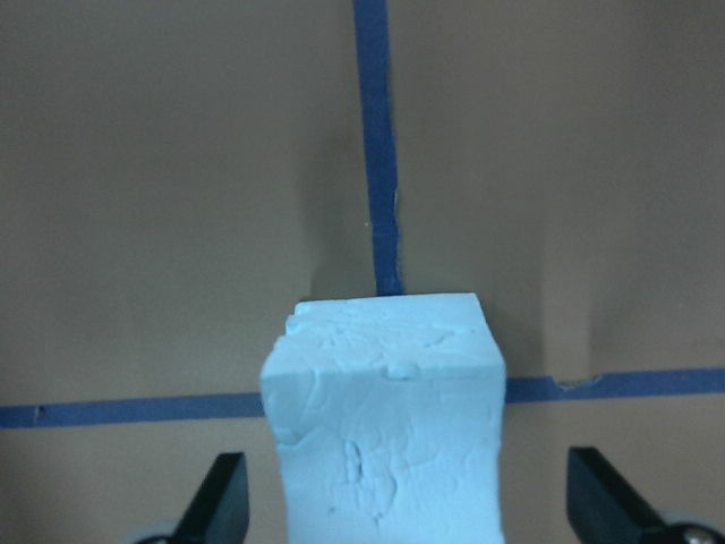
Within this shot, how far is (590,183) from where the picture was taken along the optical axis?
16.3 centimetres

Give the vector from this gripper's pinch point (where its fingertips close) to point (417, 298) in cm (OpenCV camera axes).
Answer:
(0.5, -4.9, 1.1)

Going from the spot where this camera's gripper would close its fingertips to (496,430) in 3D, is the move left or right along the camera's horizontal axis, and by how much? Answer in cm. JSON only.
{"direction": "right", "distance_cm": 1.9}

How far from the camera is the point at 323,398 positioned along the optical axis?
12.5 cm

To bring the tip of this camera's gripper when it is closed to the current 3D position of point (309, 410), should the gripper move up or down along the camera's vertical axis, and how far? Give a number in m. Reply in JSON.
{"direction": "up", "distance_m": 0.024}

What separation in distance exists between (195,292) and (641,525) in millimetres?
145

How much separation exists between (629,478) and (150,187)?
19.6 cm

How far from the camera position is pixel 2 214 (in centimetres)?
18.1

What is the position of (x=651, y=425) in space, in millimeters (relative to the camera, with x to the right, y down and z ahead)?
(100, 54, 183)

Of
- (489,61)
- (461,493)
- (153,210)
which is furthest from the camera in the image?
(153,210)

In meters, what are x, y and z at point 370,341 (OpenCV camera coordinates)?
(0.002, 0.018, 0.139)

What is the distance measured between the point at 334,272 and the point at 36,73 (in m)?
0.12

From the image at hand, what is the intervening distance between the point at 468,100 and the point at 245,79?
6.9cm

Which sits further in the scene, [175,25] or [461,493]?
[175,25]

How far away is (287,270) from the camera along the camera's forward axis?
179 millimetres

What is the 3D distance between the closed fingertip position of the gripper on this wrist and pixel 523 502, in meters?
0.07

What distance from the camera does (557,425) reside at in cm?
18.6

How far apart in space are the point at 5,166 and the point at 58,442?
106mm

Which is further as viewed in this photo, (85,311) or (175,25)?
(85,311)

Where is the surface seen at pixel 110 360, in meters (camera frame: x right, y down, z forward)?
(-0.093, 0.033, 0.193)

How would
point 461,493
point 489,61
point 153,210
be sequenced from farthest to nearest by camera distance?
point 153,210
point 489,61
point 461,493

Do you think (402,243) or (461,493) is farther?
(402,243)

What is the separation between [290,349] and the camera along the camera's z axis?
0.14m

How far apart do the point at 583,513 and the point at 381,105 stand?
12.7 centimetres

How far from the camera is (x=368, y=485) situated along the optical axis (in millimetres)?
131

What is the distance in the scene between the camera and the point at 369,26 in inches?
6.15

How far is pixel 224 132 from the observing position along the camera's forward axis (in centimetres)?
16.8
